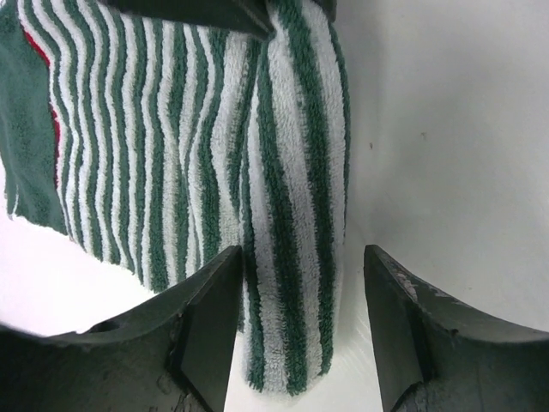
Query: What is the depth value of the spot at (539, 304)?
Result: Approximately 4.5 inches.
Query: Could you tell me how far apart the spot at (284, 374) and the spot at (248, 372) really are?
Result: Approximately 0.6 inches.
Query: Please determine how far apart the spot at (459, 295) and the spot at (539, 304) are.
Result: Approximately 1.0 inches.
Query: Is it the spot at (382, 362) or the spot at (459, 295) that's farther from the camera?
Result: The spot at (459, 295).
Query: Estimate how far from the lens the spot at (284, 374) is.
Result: Approximately 5.3 inches.
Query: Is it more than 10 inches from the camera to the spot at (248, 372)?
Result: No.
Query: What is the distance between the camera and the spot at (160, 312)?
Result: Approximately 3.3 inches.
